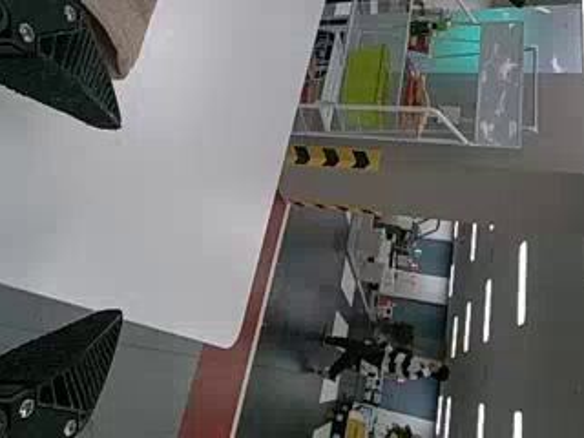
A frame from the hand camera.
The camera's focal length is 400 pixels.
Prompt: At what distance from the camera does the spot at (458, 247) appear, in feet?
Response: It's 38ft away.

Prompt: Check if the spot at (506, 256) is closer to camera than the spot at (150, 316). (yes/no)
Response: No.

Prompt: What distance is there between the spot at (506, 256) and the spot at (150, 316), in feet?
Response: My estimate is 27ft.

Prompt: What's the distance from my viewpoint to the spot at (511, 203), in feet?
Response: 8ft from the camera.

